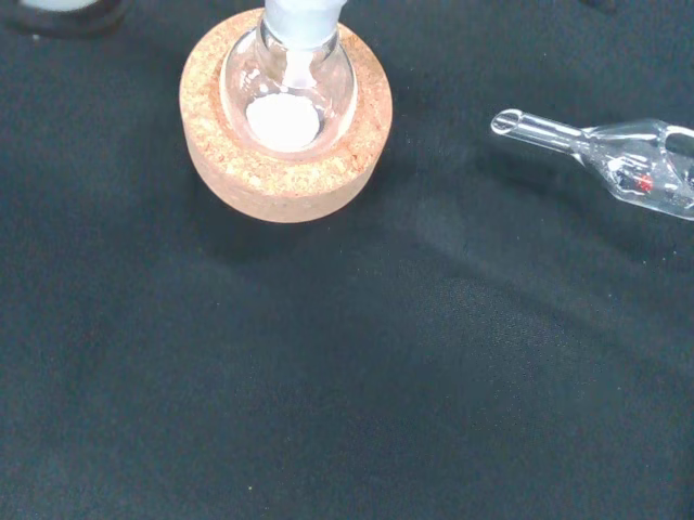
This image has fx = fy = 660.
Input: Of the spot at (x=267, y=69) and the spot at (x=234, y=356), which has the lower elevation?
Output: spot at (x=234, y=356)
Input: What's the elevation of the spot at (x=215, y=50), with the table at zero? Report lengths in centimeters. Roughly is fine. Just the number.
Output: 3
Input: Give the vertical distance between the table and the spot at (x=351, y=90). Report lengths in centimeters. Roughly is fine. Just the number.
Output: 4
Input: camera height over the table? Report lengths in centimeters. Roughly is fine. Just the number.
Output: 25
